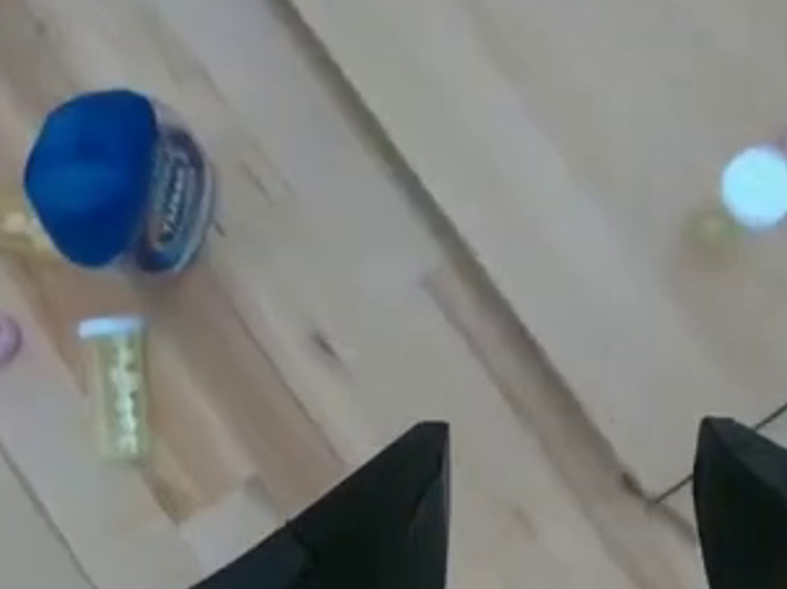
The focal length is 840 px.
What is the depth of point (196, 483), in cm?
38.5
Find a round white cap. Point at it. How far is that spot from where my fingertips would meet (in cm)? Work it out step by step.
Where the fingertips would meet: pixel (572, 457), depth ~ 10.9 cm
Round white cap: pixel (759, 177), depth ~ 28.9 cm
Ahead = object depth - fingertip depth = 28.9 - 10.9 = 18.0 cm
Right of the fingertips ~ 8.2 cm
Down from the fingertips ~ -6.6 cm
Straight-line distance = sqrt(ahead**2 + right**2 + down**2) = sqrt(18.0**2 + 8.2**2 + (-6.6)**2) = 20.9 cm
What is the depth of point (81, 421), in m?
0.387
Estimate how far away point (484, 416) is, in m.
0.389
